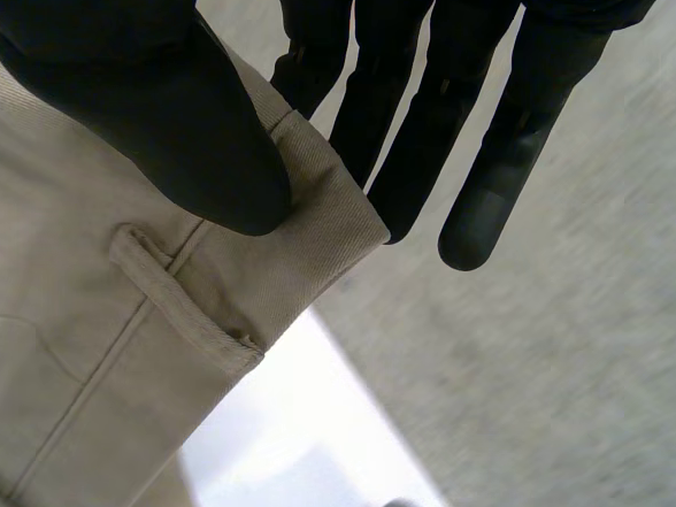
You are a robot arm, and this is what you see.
**What's the straight distance from point column 359, row 163 over to point column 551, row 261 (m)? Answer in a sentence.**
I get 0.53 metres.

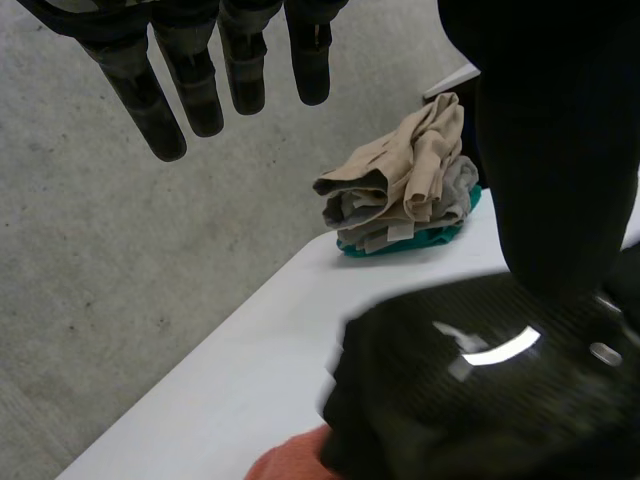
**What's the straight distance from point column 36, row 75 over to point column 21, row 446 (m)? Answer in a sentence.**
I get 0.52 metres.

